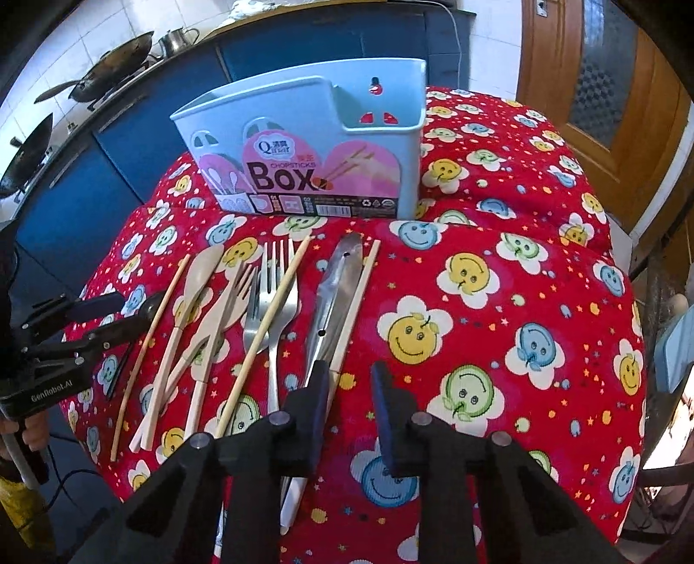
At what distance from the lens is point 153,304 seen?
17.9 centimetres

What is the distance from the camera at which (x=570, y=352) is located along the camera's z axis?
11.4 centimetres

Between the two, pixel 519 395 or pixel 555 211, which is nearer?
pixel 519 395

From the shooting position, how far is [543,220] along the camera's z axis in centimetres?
17.9

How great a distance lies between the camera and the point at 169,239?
223 mm

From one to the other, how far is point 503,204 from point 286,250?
7.17 inches

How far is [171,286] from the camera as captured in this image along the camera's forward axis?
183 mm

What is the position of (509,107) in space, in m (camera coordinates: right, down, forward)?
(0.244, -0.293, 0.265)

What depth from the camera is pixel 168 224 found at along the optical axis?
23.6cm

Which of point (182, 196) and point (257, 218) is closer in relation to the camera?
point (257, 218)

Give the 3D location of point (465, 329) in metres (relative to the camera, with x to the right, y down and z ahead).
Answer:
(0.063, 0.015, 0.134)

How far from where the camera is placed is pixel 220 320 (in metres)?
0.16

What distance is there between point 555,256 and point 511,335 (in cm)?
7.6

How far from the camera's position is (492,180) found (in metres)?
0.19

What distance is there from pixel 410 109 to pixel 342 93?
0.174ft

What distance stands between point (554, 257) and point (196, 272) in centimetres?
26.1

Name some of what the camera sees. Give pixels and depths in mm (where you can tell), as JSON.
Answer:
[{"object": "light blue utensil box", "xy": [312, 143], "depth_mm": 142}, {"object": "wooden door", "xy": [607, 109]}, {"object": "pale chopstick", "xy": [360, 295], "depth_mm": 149}, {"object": "red smiley tablecloth", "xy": [499, 304], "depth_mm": 137}]

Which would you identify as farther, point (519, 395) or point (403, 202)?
point (403, 202)
